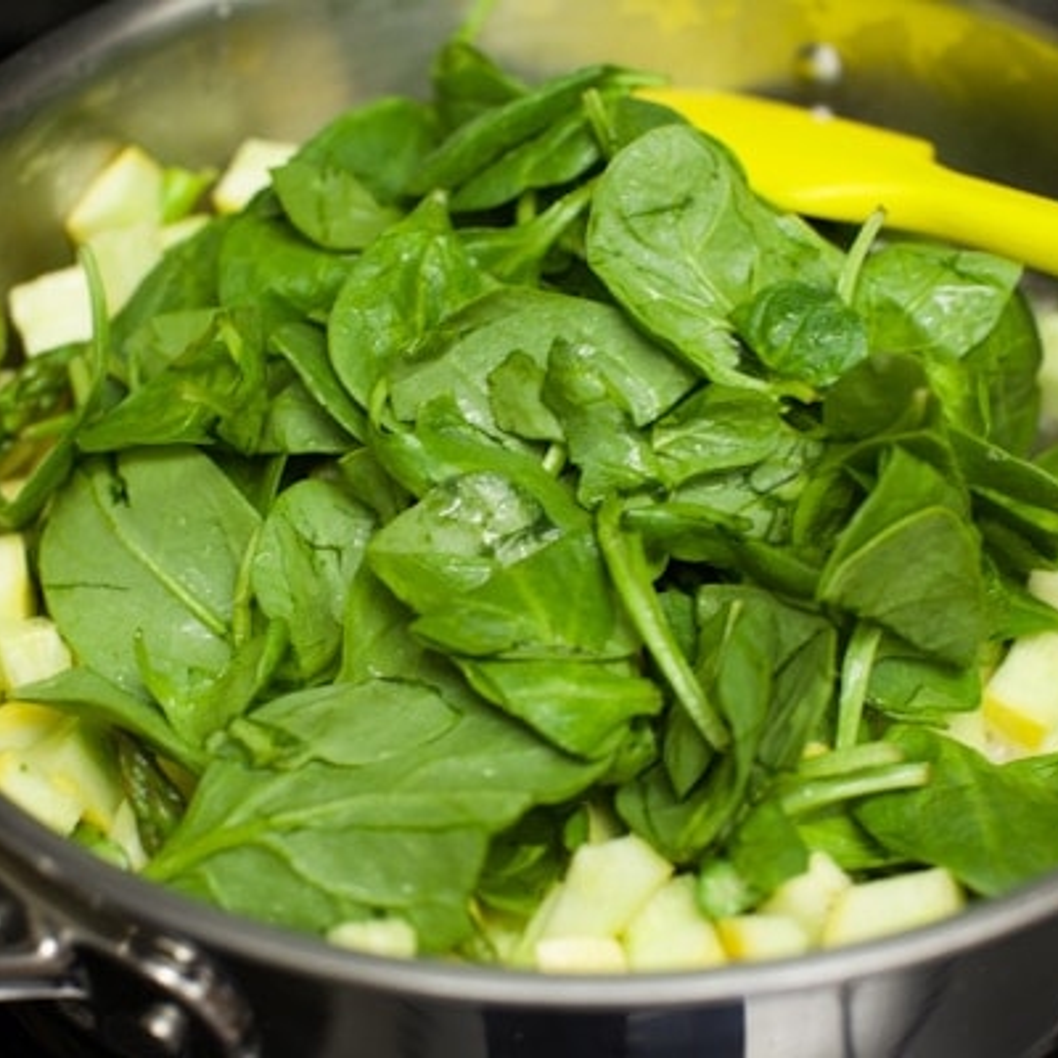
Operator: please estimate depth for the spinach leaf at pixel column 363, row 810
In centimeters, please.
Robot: 51 centimeters, roughly.
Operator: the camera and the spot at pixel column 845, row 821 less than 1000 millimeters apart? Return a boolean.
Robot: True
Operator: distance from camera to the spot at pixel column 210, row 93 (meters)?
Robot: 0.67 meters, roughly.
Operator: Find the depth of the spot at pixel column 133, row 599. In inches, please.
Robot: Its depth is about 22 inches.
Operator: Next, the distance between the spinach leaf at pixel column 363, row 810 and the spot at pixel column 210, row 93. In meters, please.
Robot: Best guess: 0.22 meters.
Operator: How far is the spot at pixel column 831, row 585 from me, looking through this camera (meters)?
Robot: Depth: 0.52 meters.
